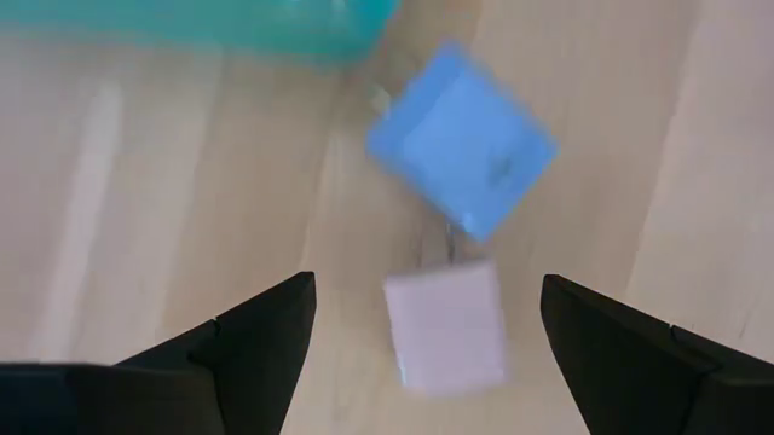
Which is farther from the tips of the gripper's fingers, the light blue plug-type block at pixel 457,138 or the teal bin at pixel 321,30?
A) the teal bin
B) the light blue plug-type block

A

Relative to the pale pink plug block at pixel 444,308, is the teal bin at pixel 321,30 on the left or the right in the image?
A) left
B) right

A

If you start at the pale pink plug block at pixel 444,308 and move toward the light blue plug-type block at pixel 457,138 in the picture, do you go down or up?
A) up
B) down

A

